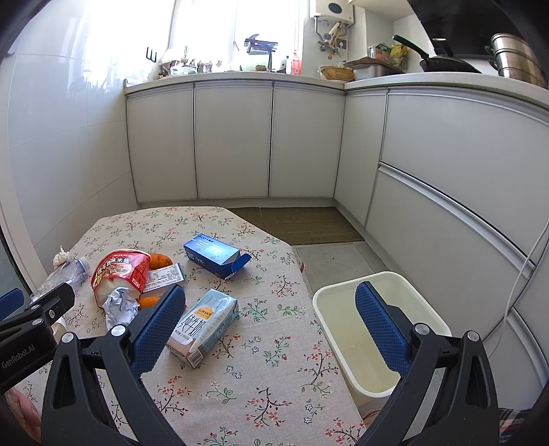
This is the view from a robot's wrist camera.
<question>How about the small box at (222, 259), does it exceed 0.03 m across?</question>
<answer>yep</answer>
